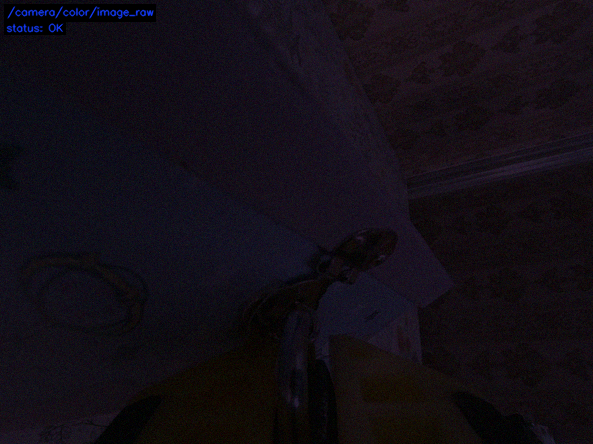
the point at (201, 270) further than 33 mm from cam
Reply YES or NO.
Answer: YES
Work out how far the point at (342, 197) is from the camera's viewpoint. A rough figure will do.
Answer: 68 mm from the camera.
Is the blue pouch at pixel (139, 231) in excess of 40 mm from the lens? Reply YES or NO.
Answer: YES
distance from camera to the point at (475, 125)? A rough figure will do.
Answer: The camera is 703 mm from the point at (475, 125).
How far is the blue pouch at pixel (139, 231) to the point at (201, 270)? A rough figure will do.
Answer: Looks like 15 mm.
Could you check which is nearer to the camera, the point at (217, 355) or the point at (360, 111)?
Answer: The point at (217, 355) is nearer the lens.
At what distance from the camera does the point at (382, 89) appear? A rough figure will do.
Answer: The depth is 644 mm.
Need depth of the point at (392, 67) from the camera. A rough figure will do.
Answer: Roughly 603 mm.
